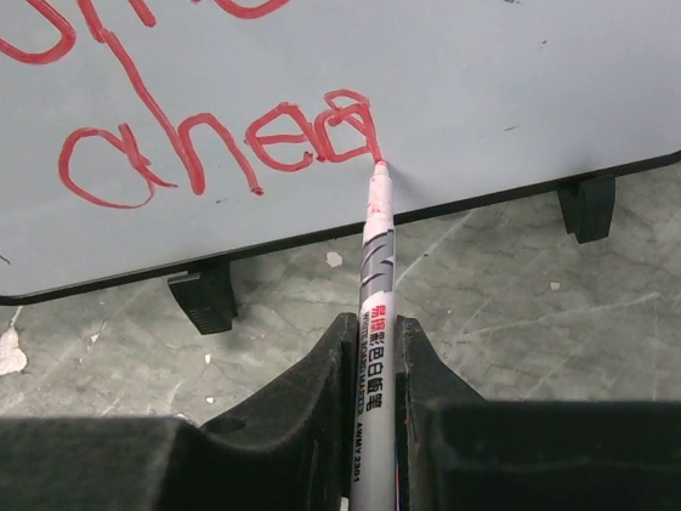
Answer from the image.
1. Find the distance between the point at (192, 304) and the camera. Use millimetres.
209 mm.
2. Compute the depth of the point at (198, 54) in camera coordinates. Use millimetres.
150 mm.
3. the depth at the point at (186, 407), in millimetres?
232 mm.
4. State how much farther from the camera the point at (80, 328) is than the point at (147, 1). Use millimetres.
97 mm.
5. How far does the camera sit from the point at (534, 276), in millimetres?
224 mm.
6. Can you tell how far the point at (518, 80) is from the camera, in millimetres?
164 mm.
